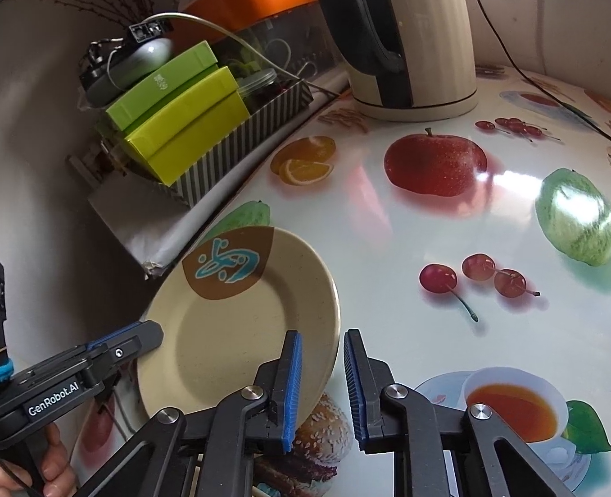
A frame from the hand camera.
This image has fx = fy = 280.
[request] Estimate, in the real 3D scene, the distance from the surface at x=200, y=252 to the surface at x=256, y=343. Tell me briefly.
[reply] Straight line: 0.086 m.
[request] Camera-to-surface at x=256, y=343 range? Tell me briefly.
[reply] 0.146 m from the camera.
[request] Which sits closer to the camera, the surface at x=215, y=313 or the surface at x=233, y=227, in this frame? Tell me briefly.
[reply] The surface at x=215, y=313 sits closer.
